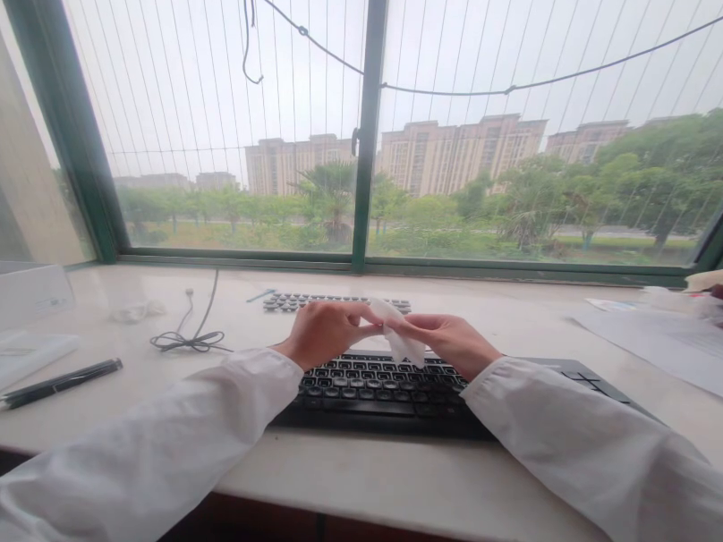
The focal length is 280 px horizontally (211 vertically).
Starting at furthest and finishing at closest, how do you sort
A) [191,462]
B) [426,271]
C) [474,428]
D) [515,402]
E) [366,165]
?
1. [426,271]
2. [366,165]
3. [474,428]
4. [515,402]
5. [191,462]

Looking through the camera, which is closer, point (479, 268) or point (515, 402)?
point (515, 402)

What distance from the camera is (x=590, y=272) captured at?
37.21 inches

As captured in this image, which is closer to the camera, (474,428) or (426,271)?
(474,428)

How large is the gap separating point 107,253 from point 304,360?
3.809 feet

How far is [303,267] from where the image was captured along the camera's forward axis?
3.080 feet

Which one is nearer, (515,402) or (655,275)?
(515,402)

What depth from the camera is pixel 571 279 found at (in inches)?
36.52

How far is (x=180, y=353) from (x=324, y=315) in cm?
26.7

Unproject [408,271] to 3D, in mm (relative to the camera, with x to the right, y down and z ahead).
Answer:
(144, 4, 906)

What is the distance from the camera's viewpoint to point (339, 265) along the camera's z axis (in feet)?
2.983

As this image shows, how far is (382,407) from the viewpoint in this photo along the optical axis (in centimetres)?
28.4

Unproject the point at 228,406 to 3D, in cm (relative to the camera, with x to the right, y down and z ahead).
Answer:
(-11.7, 15.8, 22.2)

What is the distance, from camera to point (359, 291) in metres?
0.726

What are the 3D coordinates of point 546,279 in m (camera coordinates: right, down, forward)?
(0.552, 0.036, 0.930)

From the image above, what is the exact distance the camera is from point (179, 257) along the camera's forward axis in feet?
3.110

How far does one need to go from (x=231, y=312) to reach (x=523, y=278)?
0.853m

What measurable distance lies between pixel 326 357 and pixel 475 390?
14.7cm

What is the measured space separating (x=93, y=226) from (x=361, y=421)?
1.227 m

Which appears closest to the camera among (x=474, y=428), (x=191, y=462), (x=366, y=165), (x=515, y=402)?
(x=191, y=462)

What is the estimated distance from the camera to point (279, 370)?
25.3 centimetres

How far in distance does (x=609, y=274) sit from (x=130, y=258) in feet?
5.404

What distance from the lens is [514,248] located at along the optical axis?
6679 millimetres
